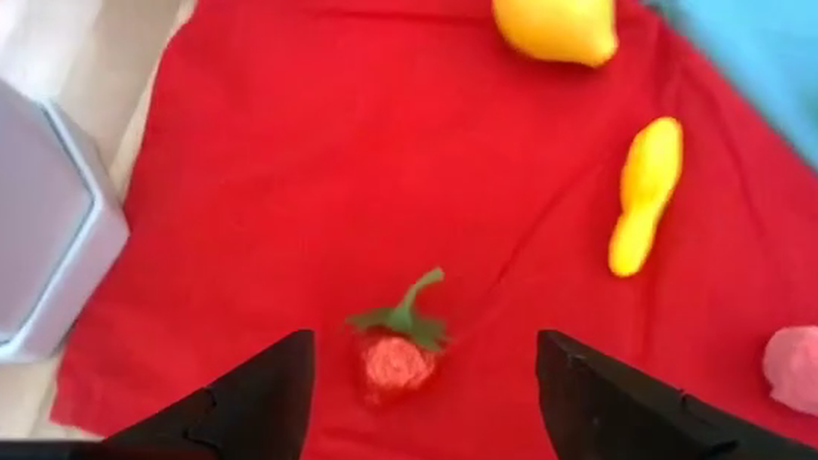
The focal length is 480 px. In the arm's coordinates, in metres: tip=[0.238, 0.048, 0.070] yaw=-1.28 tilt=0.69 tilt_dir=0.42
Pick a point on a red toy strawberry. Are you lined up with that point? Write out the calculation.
Red toy strawberry: pixel (400, 348)
Going straight down, the gripper lands at: (420, 384)
Error right in the picture ≈ -0.007 m
Error up in the picture ≈ 0.012 m
Picture right, in the arm's axes = (cos(yaw), sin(yaw)) = (cos(-1.28), sin(-1.28)) = (0.287, -0.958)
Picture up, in the arm's axes = (-sin(yaw), cos(yaw)) = (0.958, 0.287)
Move = error right · picture right + error up · picture up = -0.007 · (0.287, -0.958) + 0.012 · (0.958, 0.287) = (0.009, 0.010) m
Target = tip + move = (0.238, 0.048) + (0.009, 0.010) = (0.247, 0.058) m
Distance to move = √(0.009² + 0.010²) = 0.013 m
Lined up (within 0.02 m)? 0.013 < 0.02, so yes
